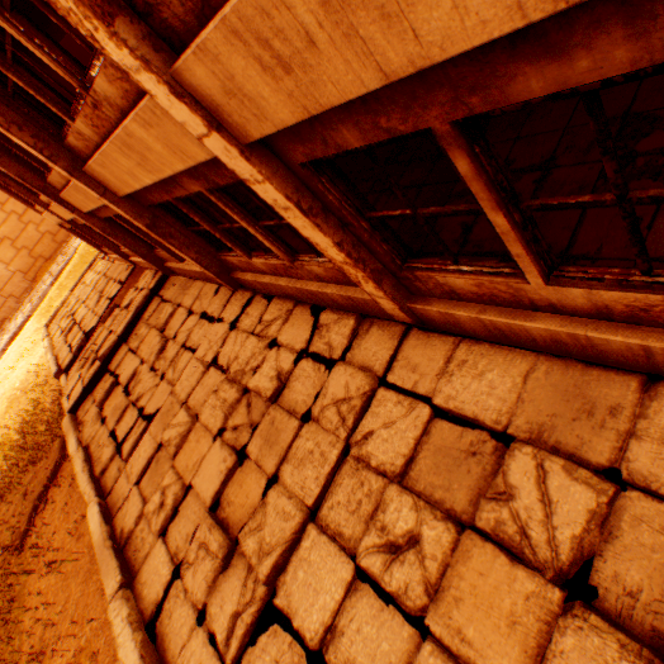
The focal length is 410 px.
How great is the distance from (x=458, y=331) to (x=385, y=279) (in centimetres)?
102

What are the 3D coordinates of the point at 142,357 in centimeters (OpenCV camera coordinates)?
(-490, 67, 1053)

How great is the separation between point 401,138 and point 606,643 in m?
3.28

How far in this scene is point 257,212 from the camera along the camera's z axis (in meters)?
9.26

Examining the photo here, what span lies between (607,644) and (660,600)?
0.42 metres

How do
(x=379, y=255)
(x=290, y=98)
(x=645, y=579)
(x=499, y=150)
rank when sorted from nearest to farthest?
(x=290, y=98) < (x=645, y=579) < (x=379, y=255) < (x=499, y=150)

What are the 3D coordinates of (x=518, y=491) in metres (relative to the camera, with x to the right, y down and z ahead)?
(1.46, 1.24, 3.18)

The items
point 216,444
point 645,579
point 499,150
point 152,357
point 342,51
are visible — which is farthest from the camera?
point 152,357

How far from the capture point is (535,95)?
175cm

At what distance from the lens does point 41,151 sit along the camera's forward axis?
6312 millimetres

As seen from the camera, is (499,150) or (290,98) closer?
(290,98)

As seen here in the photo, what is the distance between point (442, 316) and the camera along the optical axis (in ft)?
14.3

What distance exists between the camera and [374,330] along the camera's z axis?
17.5ft

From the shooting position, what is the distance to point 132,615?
18.0 ft

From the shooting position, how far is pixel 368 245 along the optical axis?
4.01 m

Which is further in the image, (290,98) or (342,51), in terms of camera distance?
(290,98)

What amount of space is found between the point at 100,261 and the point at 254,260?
813 inches

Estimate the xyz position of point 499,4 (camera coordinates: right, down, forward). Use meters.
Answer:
(0.58, -1.13, 1.37)

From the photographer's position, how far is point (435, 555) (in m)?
3.38

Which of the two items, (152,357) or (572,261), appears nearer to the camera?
(572,261)

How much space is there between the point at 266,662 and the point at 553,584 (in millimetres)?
2866

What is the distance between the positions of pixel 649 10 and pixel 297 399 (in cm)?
502

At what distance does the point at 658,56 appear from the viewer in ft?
4.58
